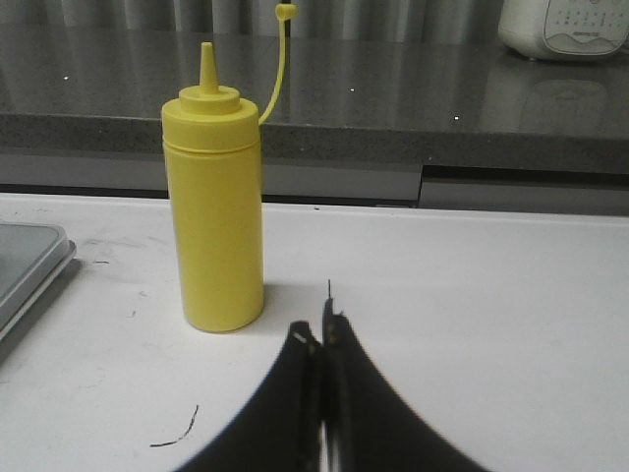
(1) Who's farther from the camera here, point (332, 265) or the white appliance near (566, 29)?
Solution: white appliance near (566, 29)
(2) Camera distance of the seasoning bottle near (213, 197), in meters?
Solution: 0.309
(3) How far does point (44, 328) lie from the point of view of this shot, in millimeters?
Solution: 365
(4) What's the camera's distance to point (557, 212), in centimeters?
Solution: 56.6
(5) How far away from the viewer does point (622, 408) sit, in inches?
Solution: 12.6
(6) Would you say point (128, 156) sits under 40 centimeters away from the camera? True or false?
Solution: false
